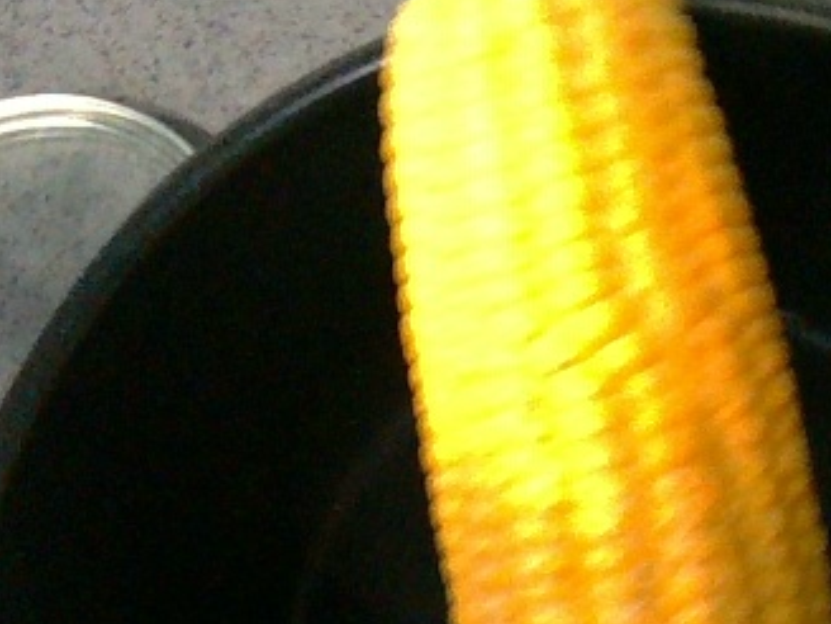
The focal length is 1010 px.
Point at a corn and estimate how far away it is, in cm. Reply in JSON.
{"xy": [627, 521], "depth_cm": 10.2}
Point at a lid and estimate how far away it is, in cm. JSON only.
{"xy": [13, 188], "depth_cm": 26.4}
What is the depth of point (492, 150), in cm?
11.3
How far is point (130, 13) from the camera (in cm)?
28.1
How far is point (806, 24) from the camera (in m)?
0.128
